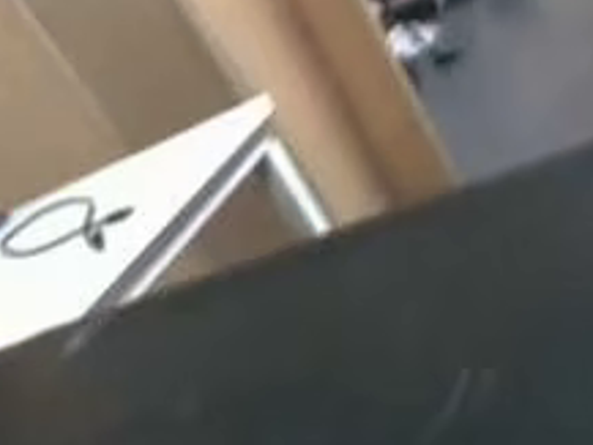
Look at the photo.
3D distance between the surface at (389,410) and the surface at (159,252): 701 mm
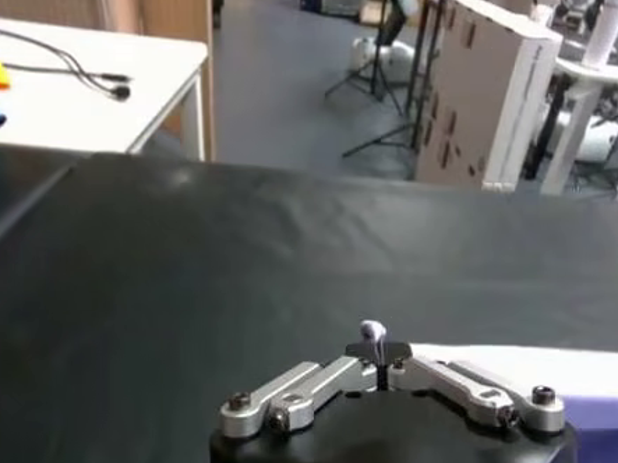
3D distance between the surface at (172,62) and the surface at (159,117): 220 mm
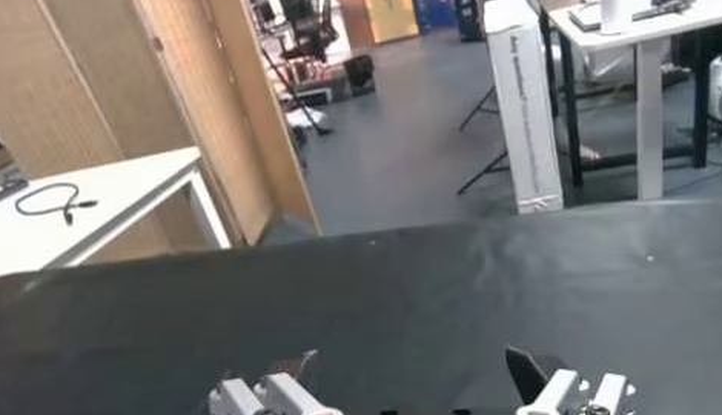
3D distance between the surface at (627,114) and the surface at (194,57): 2318 mm
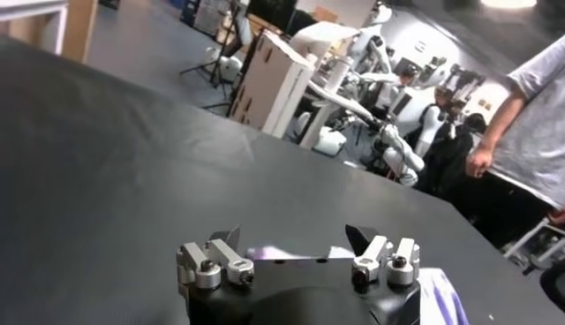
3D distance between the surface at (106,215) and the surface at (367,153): 3858 mm
